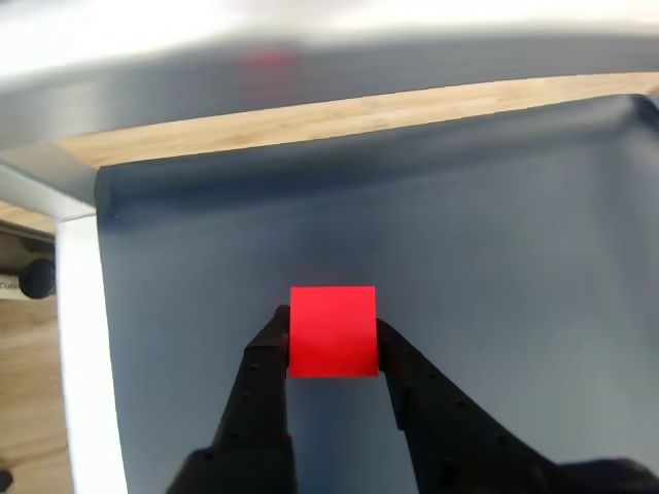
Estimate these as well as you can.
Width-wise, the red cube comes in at 4 cm.
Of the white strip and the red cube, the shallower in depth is the red cube.
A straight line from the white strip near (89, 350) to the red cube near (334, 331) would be 13 cm long.
